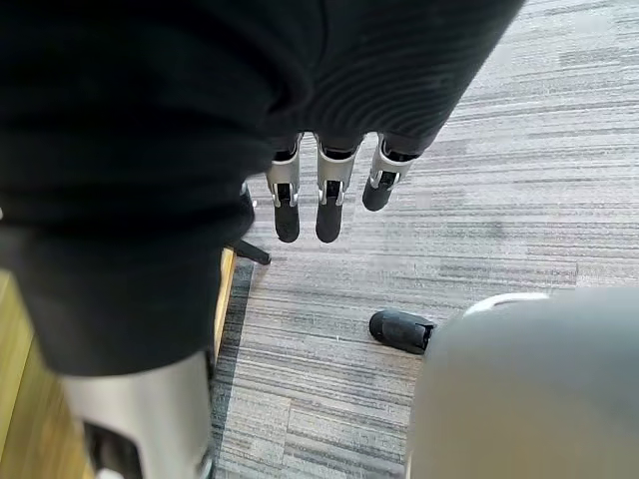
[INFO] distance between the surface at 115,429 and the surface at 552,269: 60.0 cm.
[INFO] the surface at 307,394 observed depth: 57.0 cm.
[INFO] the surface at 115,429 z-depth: 5.1 cm.
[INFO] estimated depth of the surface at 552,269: 48.1 cm.
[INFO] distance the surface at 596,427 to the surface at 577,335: 3.5 cm.
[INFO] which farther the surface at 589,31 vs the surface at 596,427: The surface at 589,31.
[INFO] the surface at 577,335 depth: 12.1 cm.
